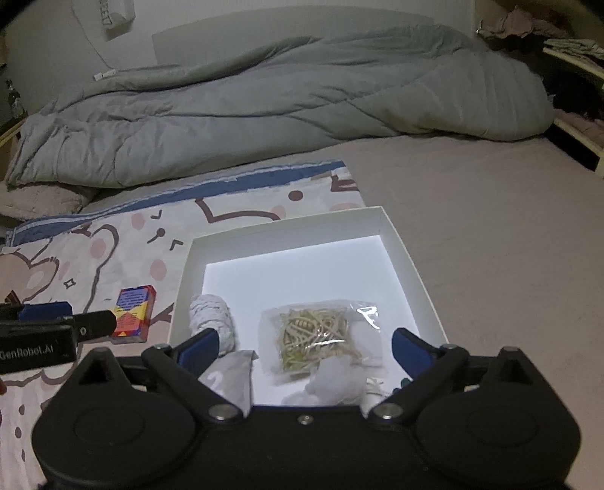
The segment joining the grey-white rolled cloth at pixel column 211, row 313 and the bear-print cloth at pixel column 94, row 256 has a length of 33.2cm.
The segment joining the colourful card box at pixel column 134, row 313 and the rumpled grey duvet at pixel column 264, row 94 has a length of 56.4cm.
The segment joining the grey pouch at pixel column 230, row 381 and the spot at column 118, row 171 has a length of 61.9cm.
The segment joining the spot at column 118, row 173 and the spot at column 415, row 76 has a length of 83.7cm.
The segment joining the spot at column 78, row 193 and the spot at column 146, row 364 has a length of 80.9cm.
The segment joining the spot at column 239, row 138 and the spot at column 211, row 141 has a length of 6.5cm.
